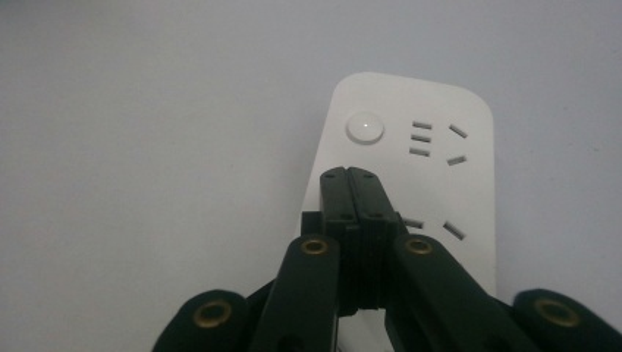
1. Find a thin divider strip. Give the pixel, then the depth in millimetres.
I can't see the thin divider strip here.
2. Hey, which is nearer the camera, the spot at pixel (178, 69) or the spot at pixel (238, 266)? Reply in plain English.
The spot at pixel (238, 266), by the look of it.
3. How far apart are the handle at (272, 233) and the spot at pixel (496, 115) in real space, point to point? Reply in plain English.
This image doesn't seem to have a handle in it.
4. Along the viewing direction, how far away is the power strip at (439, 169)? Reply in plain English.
118 mm, roughly.
